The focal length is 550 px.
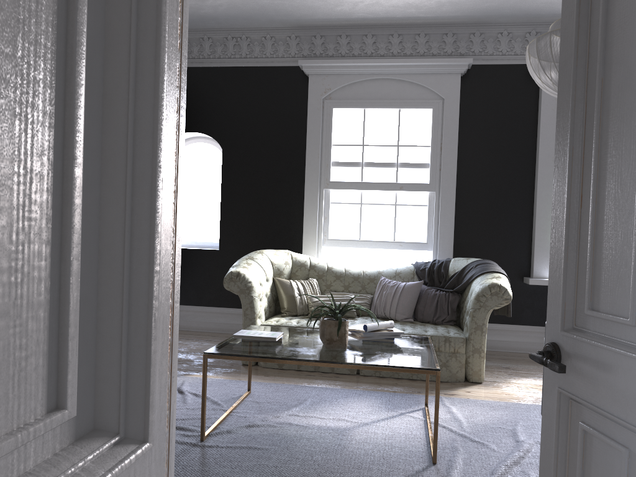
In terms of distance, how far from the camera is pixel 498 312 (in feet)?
19.0

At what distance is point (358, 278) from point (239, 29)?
3.52 metres

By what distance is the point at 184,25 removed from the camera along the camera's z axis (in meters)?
0.76

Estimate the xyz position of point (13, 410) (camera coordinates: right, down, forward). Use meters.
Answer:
(-0.28, 0.15, 0.51)

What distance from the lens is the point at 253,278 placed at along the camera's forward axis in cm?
554

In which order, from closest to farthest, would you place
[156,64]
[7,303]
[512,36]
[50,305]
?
[7,303] → [50,305] → [156,64] → [512,36]

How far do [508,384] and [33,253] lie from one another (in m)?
5.18

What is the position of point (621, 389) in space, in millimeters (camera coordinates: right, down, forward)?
(732, 338, 1329)

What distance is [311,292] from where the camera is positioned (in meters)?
6.05

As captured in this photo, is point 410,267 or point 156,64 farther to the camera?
point 410,267

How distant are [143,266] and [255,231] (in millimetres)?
6490

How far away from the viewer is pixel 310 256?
6522mm

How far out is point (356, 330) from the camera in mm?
3917

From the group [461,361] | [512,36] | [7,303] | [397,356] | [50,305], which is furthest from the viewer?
[512,36]

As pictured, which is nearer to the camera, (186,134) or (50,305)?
(50,305)

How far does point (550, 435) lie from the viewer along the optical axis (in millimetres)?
1634

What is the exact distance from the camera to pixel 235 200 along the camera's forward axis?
7163 millimetres

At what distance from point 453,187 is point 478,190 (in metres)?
0.34

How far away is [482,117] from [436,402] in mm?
4457

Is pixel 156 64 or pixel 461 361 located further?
pixel 461 361

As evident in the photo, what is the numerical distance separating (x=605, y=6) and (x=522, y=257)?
216 inches

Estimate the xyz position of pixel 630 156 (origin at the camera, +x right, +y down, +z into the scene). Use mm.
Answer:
(770, -230, 1358)

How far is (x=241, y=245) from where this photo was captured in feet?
23.5
